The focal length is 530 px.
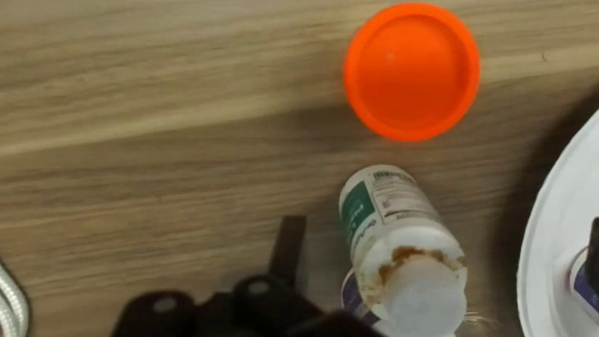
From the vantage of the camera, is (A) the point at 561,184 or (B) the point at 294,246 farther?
(A) the point at 561,184

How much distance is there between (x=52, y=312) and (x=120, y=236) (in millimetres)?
54

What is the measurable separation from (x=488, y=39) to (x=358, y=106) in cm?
9.0

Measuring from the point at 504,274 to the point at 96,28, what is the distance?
235mm

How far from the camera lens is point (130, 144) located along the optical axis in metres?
0.251

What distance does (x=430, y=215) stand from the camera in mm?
199

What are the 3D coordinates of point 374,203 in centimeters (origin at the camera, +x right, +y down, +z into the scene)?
(3.1, 1.5, 21.5)

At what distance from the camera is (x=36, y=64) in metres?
0.240

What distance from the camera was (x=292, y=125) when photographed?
0.250m

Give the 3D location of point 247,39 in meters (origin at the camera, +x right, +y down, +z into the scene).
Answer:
(-0.023, -0.058, 0.238)

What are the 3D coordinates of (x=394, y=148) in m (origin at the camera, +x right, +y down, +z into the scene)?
(0.047, -0.010, 0.255)

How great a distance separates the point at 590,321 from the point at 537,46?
15.8cm

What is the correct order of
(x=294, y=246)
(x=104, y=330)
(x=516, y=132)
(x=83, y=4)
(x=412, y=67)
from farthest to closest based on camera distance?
(x=104, y=330) > (x=516, y=132) > (x=83, y=4) > (x=412, y=67) > (x=294, y=246)

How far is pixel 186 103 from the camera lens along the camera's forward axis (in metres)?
0.246

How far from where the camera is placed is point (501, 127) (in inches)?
9.92

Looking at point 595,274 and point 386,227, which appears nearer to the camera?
point 595,274

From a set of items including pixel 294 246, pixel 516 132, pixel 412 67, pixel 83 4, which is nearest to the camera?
pixel 294 246

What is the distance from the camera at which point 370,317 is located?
0.740ft

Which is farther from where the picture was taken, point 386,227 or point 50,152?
point 50,152

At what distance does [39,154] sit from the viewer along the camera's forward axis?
252 mm

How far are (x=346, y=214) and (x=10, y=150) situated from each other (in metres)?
0.154

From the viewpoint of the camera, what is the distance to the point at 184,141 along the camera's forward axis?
25.1 cm

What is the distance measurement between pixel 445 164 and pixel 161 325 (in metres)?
0.186
